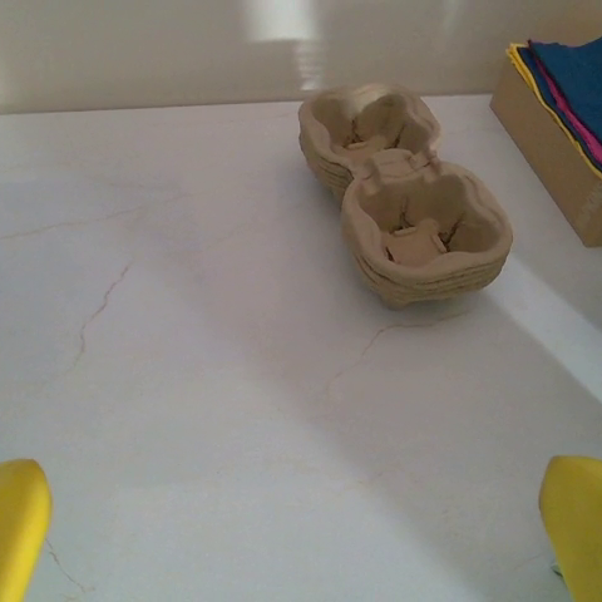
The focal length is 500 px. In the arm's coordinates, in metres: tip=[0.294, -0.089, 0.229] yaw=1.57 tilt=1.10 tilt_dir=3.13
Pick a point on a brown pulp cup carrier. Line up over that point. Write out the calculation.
Brown pulp cup carrier: at (428, 235)
Going straight down, the gripper lands: below the image
Error right in the image ≈ 0.109 m
Error up in the image ≈ 0.239 m
Image right, in the arm's axes = (cos(yaw), sin(yaw)) = (cos(1.57), sin(1.57)) = (0.001, 1.000)
Image up, in the arm's axes = (-sin(yaw), cos(yaw)) = (-1.000, 0.001)
Move = error right · image right + error up · image up = 0.109 · (0.001, 1.000) + 0.239 · (-1.000, 0.001) = (-0.239, 0.109) m
Goal = tip + move = (0.294, -0.089) + (-0.239, 0.109) = (0.055, 0.020) m
Length of the move = √((-0.239)² + 0.109²) = 0.263 m
Lined up before moving (within 0.02 m)? 0.263 ≥ 0.02, so no
